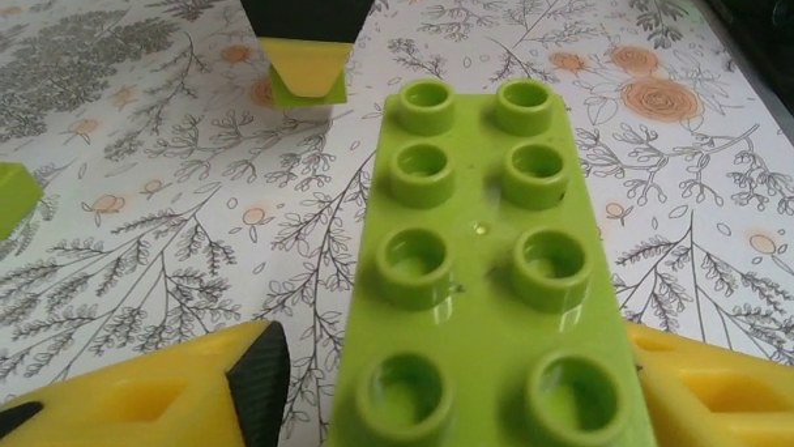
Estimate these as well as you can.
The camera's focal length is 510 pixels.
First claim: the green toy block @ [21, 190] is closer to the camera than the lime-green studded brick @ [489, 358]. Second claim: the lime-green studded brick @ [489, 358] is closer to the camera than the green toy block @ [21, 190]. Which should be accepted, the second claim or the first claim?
The second claim
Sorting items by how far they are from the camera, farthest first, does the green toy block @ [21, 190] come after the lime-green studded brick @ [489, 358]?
No
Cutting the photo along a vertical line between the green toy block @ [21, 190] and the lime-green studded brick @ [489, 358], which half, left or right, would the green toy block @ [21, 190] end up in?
Left
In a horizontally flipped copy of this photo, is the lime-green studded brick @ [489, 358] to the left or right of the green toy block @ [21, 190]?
Left
